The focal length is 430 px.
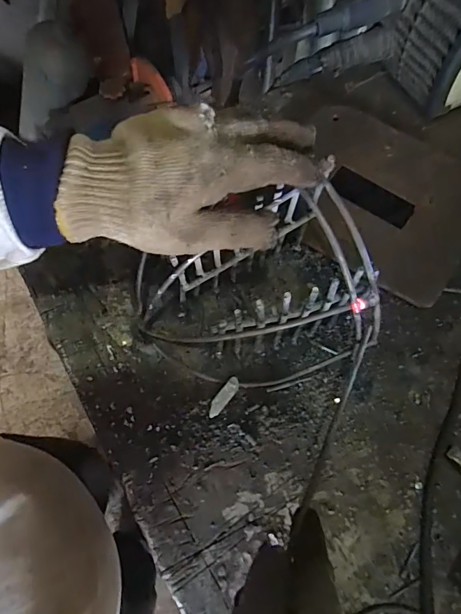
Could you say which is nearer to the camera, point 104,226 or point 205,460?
point 104,226

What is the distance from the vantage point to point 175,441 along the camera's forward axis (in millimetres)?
371

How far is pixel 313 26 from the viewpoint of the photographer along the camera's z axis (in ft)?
1.45

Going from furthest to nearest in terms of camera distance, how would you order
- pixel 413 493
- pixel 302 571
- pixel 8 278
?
pixel 8 278, pixel 413 493, pixel 302 571

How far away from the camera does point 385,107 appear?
0.53 m

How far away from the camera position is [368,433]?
384 mm

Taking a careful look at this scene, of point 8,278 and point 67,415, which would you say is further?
point 8,278

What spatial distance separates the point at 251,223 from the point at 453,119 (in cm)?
38.6

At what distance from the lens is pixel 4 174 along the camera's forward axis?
9.77 inches

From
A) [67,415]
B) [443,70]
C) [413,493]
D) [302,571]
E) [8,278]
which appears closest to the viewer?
[302,571]

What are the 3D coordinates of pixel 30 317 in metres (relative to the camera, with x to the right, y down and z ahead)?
(-0.627, 0.034, 1.336)

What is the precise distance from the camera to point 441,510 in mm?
360

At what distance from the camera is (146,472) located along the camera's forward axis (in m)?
0.36

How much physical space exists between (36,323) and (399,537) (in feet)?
4.05

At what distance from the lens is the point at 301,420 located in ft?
1.27

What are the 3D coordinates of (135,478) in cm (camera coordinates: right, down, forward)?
(-7.9, 14.4, 35.6)

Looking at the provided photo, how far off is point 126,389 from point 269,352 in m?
0.14

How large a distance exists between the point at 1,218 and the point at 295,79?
0.42 meters

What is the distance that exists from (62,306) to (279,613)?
30.5 cm

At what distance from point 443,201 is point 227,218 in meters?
0.30

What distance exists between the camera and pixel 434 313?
16.88 inches

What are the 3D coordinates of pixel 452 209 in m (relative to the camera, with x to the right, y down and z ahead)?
(0.240, -0.105, 0.461)

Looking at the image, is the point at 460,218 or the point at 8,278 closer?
the point at 460,218
